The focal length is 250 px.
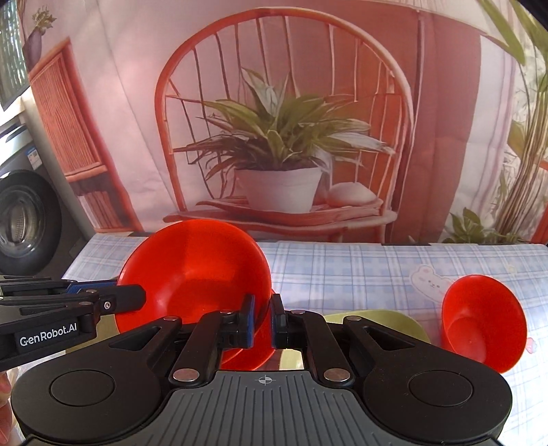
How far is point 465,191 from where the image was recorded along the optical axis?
0.37 m

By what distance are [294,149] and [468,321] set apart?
34.6 centimetres

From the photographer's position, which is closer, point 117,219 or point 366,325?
point 366,325

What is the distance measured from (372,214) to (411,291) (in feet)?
0.68

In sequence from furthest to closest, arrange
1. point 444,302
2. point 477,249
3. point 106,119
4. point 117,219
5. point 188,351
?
point 117,219, point 106,119, point 477,249, point 444,302, point 188,351

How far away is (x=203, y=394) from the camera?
4.9 cm

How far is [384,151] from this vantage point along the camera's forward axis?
358 millimetres

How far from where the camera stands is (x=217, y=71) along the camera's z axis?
309mm

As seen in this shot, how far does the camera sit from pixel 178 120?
1.222 ft

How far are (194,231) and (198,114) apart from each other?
26.2 centimetres

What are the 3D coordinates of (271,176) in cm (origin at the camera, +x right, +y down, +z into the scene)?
(1.6, -10.4, 42.0)

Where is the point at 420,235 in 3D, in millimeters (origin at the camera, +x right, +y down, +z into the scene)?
(332, -8, 466)

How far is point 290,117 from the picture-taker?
347mm

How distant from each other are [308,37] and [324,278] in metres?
0.32

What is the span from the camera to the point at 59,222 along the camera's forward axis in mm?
1001

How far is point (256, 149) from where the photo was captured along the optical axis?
0.39 m

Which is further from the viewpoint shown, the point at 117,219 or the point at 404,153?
the point at 117,219

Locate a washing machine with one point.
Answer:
(21, 220)
